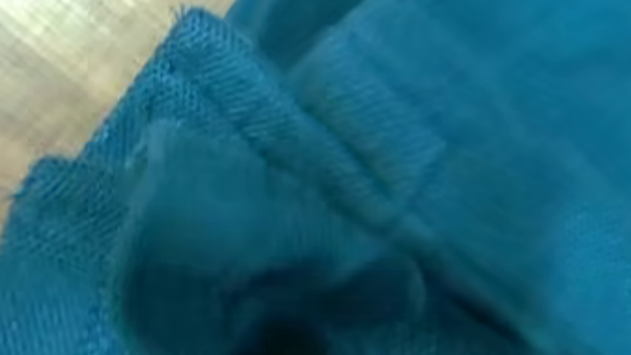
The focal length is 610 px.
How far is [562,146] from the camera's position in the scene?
12.5 cm

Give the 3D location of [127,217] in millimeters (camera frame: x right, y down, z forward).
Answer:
(-32, 7, 105)

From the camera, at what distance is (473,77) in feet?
0.386

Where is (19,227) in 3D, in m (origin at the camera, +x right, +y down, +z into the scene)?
(-0.053, 0.009, 0.109)

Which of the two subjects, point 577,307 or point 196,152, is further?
point 577,307

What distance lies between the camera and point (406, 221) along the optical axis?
0.386ft

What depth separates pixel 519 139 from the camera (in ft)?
0.400

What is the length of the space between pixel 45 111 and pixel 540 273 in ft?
0.336

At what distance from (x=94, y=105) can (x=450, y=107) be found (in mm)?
67

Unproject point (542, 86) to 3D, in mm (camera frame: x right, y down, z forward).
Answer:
(46, -18, 122)

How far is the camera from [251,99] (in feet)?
0.351

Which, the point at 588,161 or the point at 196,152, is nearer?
the point at 196,152

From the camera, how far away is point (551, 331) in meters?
0.128

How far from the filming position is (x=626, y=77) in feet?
0.414

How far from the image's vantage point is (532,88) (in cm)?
12.2

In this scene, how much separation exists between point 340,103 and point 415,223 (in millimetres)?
28

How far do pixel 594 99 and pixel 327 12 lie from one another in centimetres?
6.0

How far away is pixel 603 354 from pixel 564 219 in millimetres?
32

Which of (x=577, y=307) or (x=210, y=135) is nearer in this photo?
(x=210, y=135)

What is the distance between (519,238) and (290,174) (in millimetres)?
51

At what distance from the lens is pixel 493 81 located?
4.69 inches
